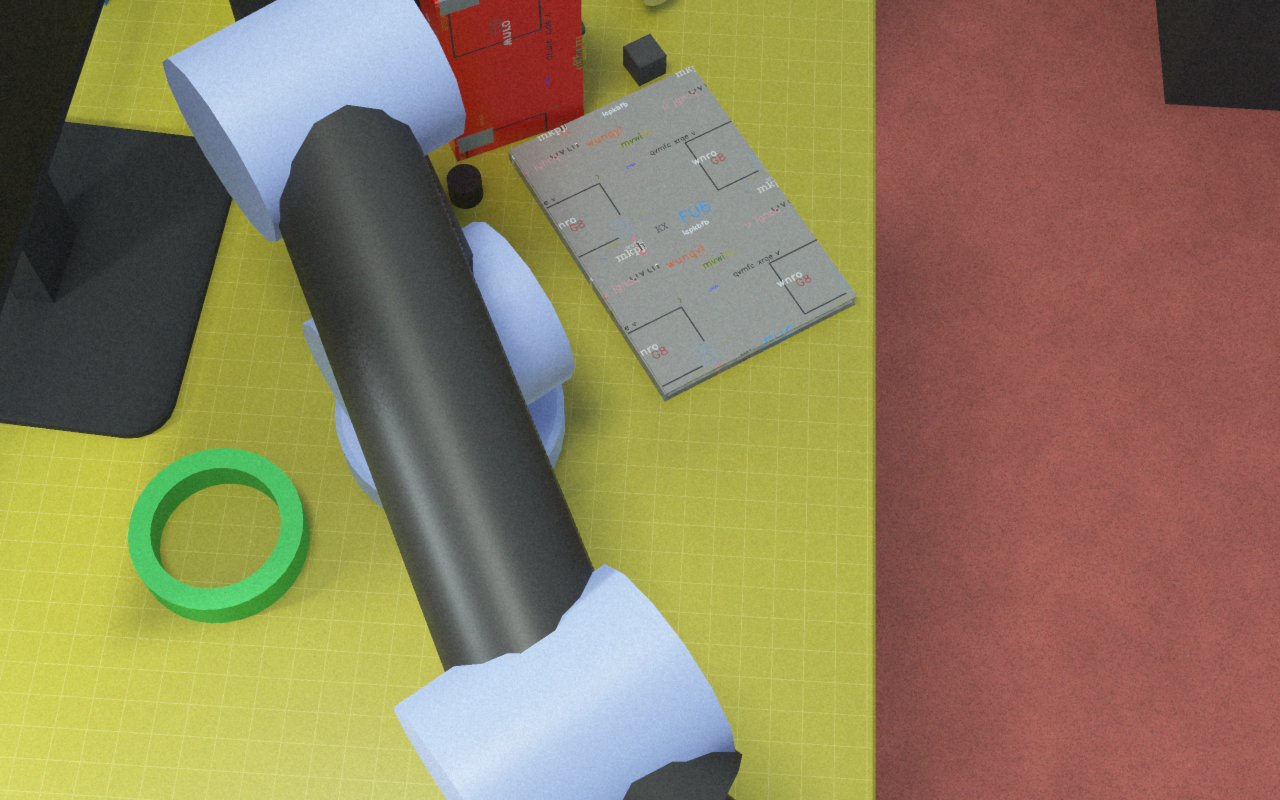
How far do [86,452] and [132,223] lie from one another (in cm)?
15.9

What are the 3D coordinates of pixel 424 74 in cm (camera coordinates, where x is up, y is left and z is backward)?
(16.1, 10.7, -84.3)

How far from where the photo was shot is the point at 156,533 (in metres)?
1.010

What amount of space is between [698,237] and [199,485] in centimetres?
35.1

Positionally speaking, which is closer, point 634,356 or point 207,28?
point 634,356

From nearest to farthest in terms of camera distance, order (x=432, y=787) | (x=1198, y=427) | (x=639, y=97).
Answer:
(x=432, y=787)
(x=639, y=97)
(x=1198, y=427)

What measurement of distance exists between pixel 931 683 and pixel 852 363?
834 millimetres

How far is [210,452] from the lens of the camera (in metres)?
1.019

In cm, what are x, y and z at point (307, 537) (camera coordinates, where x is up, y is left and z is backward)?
(-8.2, 19.8, -101.5)

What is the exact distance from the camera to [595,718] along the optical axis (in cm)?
72.0

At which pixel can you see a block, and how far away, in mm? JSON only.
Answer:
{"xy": [644, 59], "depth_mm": 1154}

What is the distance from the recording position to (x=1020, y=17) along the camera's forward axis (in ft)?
7.285

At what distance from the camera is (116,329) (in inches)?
42.13

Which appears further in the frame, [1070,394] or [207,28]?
[1070,394]

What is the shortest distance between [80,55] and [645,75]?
36.7 cm

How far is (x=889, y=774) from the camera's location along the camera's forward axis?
178.1 cm

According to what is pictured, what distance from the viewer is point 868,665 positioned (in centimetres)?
99.3

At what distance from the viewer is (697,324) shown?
1078mm

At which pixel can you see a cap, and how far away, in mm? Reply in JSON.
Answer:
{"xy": [465, 186], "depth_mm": 1110}
